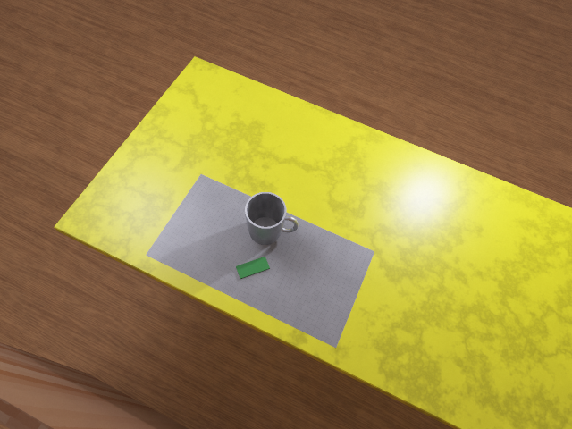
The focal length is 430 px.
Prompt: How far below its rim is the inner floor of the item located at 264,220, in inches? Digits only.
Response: 4.3

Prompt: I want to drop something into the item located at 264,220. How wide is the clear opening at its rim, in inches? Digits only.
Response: 3.4

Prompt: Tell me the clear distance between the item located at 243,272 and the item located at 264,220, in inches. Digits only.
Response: 1.2

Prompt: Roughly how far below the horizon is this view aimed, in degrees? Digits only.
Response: 63

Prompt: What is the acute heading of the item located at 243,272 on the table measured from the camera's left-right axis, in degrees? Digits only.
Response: 22

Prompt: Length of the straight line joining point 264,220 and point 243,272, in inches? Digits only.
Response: 5.8

